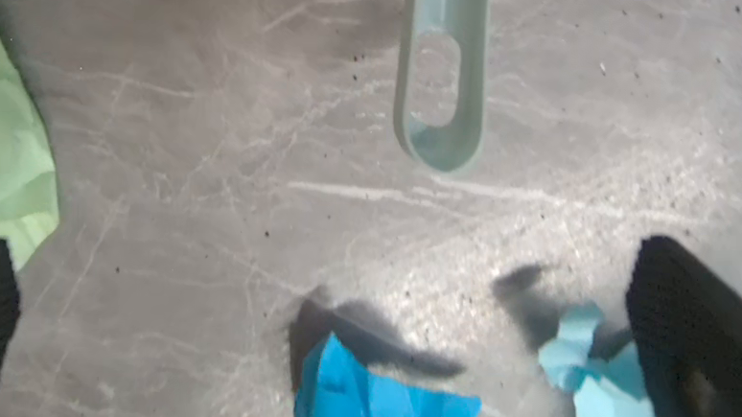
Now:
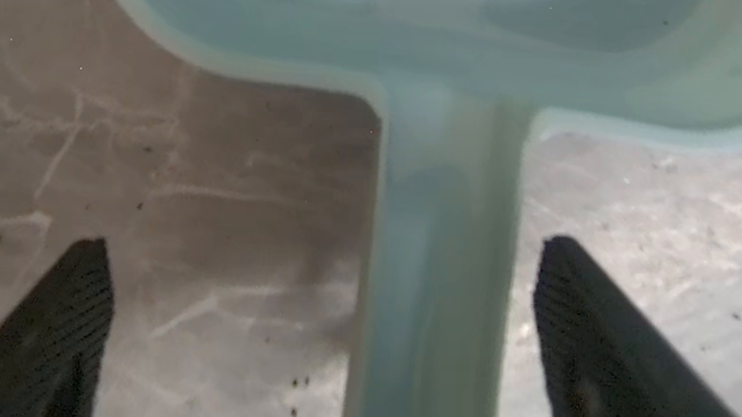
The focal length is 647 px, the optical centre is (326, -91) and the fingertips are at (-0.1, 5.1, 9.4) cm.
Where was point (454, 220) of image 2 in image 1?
out of view
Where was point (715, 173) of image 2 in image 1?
out of view
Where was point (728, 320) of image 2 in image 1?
[618, 14]
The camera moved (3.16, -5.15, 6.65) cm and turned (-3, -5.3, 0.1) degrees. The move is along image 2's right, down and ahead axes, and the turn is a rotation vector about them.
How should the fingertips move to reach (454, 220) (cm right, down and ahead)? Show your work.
Match in image 1: out of view, so can't triangulate
Depth: about 8.7 cm
Right of the camera: about 1.7 cm
Down from the camera: about 3.9 cm
Offset = (right, down, depth) - fingertips = (1.7, 3.9, 8.7) - (-0.1, 5.1, 9.4) = (1.8, -1.2, -0.7) cm
Between the fingers? maybe
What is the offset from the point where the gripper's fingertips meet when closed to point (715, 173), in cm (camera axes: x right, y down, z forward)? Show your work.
Match in image 1: out of view, so can't triangulate
Depth: about 11.9 cm
Right of the camera: about 7.2 cm
Down from the camera: about 4.6 cm
Offset = (right, down, depth) - fingertips = (7.2, 4.6, 11.9) - (-0.1, 5.1, 9.4) = (7.3, -0.5, 2.5) cm
Between the fingers? no
